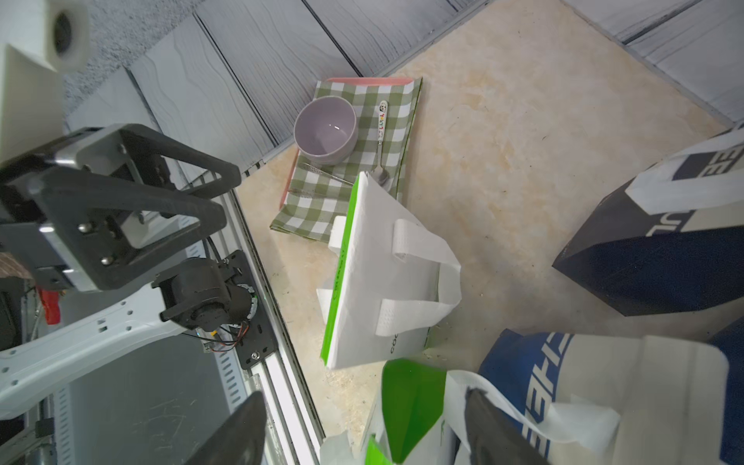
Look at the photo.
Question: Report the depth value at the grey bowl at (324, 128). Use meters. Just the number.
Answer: 0.484

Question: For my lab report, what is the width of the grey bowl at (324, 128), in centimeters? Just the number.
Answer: 11.3

